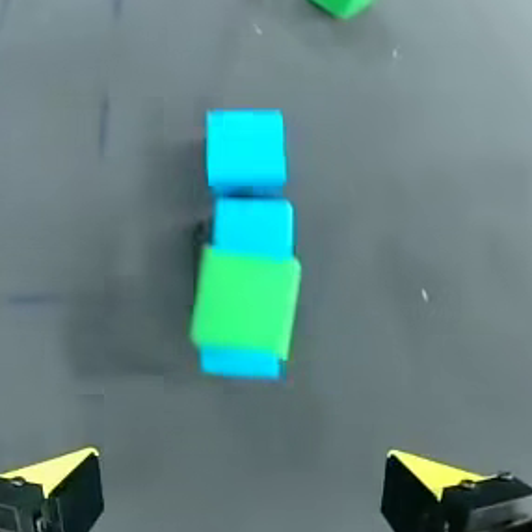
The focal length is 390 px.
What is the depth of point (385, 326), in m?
0.179
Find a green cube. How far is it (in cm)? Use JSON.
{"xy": [246, 300], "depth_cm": 11.9}
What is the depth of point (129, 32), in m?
0.167
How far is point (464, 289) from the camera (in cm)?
17.8
